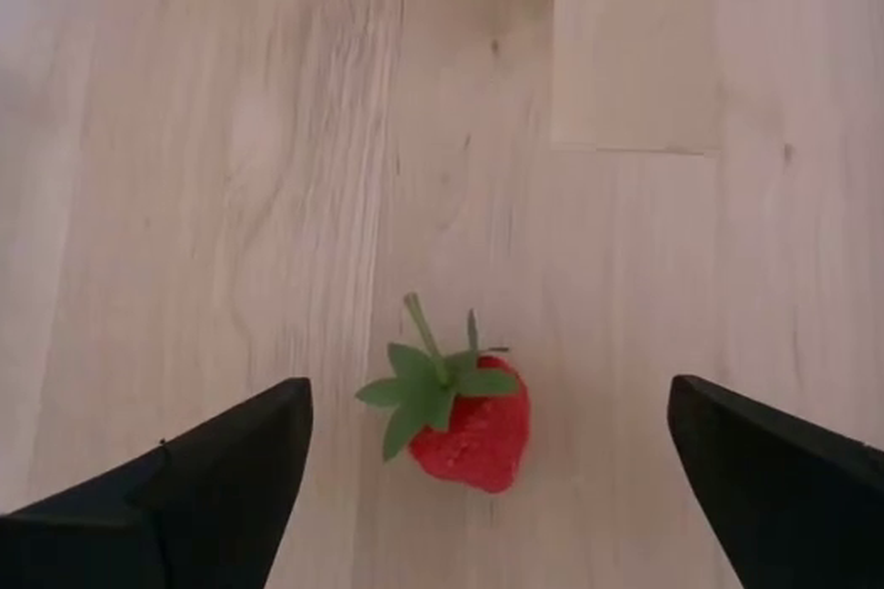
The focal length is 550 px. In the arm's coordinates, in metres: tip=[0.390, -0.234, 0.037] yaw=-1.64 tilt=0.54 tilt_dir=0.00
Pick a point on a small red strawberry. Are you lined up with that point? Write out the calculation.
Small red strawberry: at (470, 428)
Going straight down, the gripper lands at: (488, 398)
Offset right in the image ≈ -0.005 m
Offset up in the image ≈ -0.006 m
Image right, in the arm's axes = (cos(yaw), sin(yaw)) = (cos(-1.64), sin(-1.64)) = (-0.069, -0.998)
Image up, in the arm's axes = (-sin(yaw), cos(yaw)) = (0.998, -0.069)
Move = offset right × image right + offset up × image up = -0.005 × (-0.069, -0.998) + (-0.006) × (0.998, -0.069) = (-0.006, 0.005) m
Target = tip + move = (0.390, -0.234) + (-0.006, 0.005) = (0.384, -0.229) m
Length of the move = √((-0.006)² + 0.005²) = 0.008 m
Lined up (within 0.02 m)? 0.008 < 0.02, so yes
